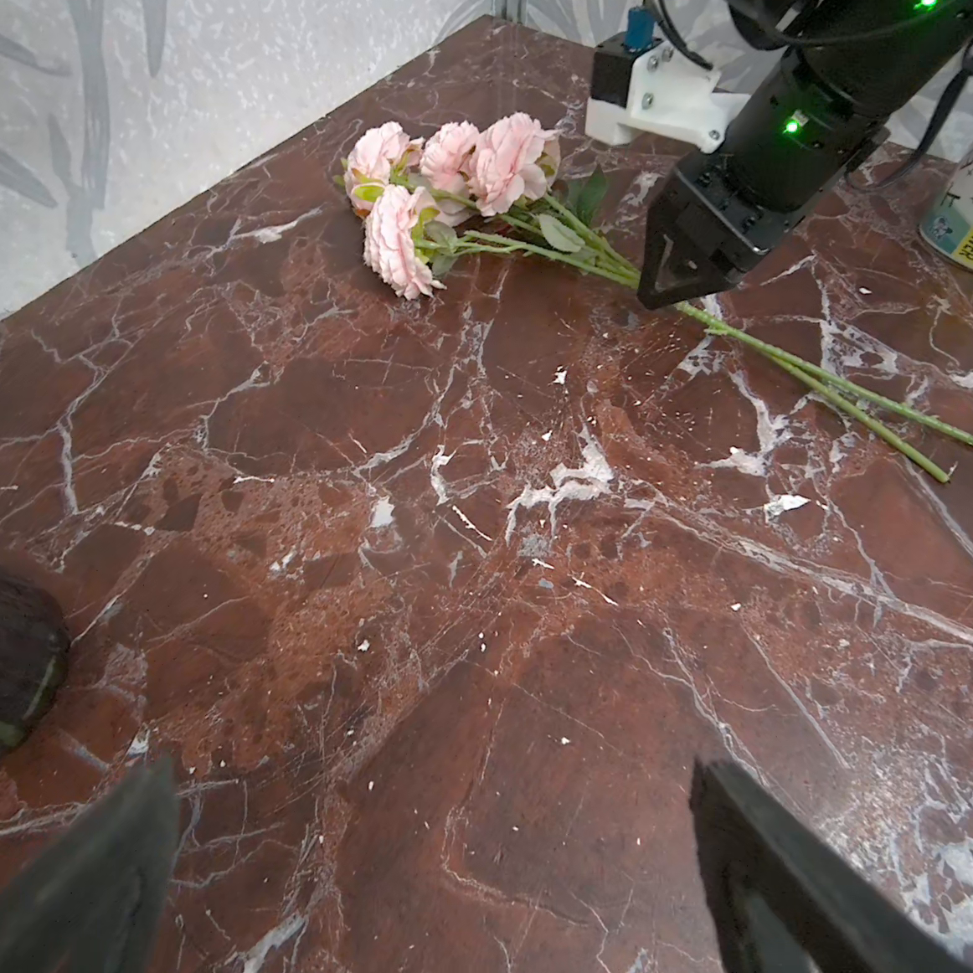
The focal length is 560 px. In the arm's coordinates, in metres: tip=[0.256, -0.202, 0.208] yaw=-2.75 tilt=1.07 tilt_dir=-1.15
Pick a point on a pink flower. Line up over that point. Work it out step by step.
Pink flower: pixel (400, 213)
Going straight down, the gripper lands at: (465, 853)
Offset right in the picture ≈ -0.031 m
Offset up in the picture ≈ 0.363 m
Picture right, in the arm's axes = (cos(yaw), sin(yaw)) = (cos(-2.75), sin(-2.75)) = (-0.924, -0.382)
Picture up, in the arm's axes = (-sin(yaw), cos(yaw)) = (0.382, -0.924)
Move = offset right × picture right + offset up × picture up = -0.031 × (-0.924, -0.382) + 0.363 × (0.382, -0.924) = (0.167, -0.324) m
Target = tip + move = (0.256, -0.202) + (0.167, -0.324) = (0.423, -0.526) m
Distance to move = √(0.167² + (-0.324)²) = 0.365 m
Lined up already (within 0.02 m)? 0.365 ≥ 0.02, so no
